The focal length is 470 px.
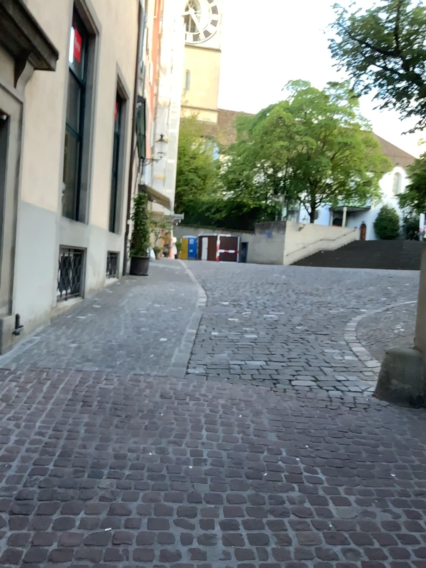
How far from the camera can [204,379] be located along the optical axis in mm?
4500

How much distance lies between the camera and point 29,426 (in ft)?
10.5

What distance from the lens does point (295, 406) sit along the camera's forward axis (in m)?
3.92

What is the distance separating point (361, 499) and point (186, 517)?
961 mm

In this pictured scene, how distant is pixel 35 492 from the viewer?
7.99ft

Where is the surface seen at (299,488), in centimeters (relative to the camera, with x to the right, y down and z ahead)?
(48, 117, 263)

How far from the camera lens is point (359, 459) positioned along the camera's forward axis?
119 inches

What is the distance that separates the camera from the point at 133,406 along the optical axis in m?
3.67

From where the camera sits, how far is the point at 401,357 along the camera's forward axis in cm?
402

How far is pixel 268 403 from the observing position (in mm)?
3941

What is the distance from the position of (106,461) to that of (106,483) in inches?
9.6

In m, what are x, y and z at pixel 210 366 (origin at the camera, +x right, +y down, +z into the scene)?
(-0.01, 0.90, 4.86)

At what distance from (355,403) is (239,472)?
1640mm

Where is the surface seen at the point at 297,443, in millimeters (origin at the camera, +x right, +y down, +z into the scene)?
(574, 1119, 3197)

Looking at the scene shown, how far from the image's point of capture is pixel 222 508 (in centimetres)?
239

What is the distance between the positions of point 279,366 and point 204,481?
7.73 feet
